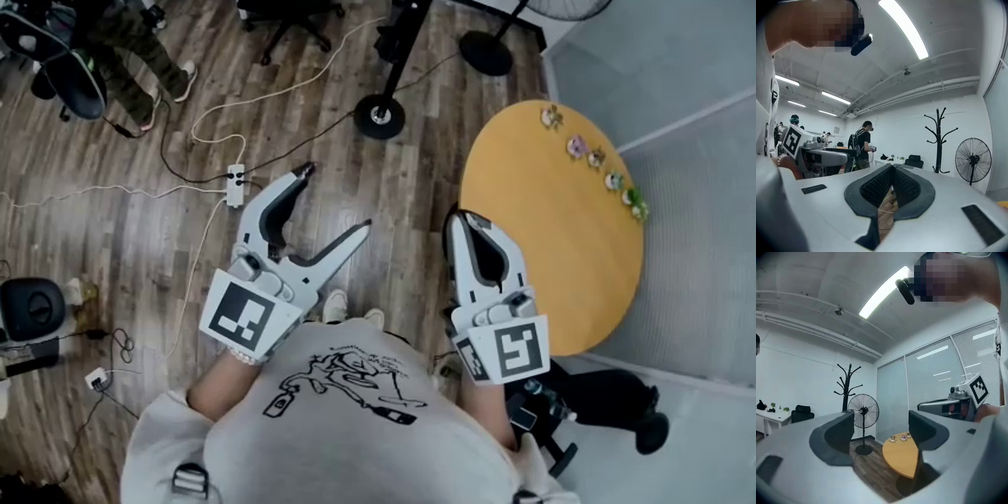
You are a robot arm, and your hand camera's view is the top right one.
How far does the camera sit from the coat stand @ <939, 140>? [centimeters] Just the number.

62.9

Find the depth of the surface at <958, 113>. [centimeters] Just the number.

130.4

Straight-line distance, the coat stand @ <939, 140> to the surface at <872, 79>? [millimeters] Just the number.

3040

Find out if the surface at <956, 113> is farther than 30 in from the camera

yes

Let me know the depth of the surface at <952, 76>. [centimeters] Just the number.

131.3

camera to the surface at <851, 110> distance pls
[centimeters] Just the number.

434.0

